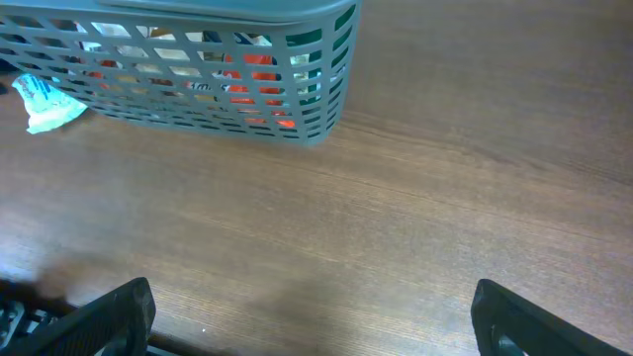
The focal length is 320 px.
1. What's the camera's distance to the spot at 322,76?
26.6cm from the camera.
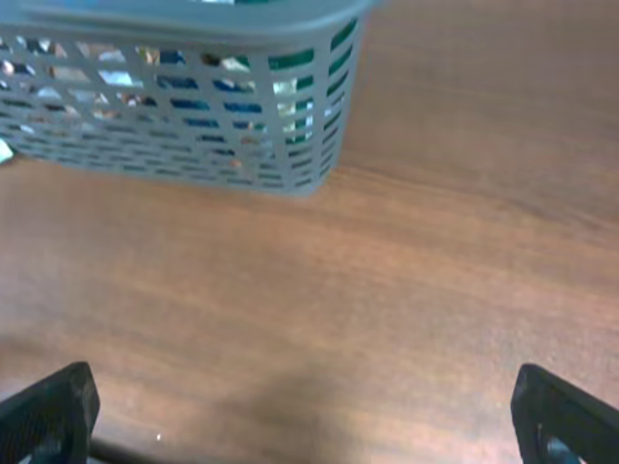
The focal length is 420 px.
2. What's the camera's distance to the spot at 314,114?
27.8cm from the camera.
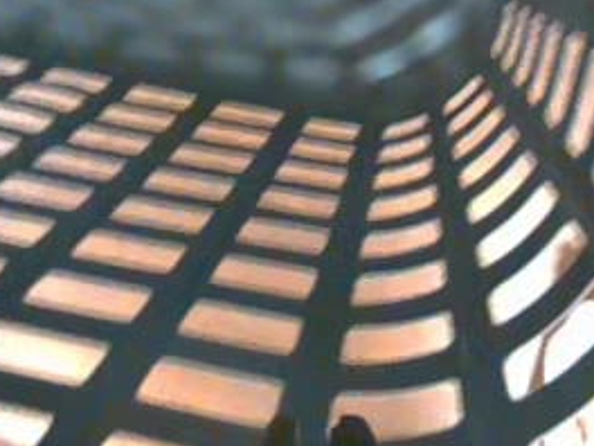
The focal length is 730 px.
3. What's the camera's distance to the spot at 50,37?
31.7cm from the camera.
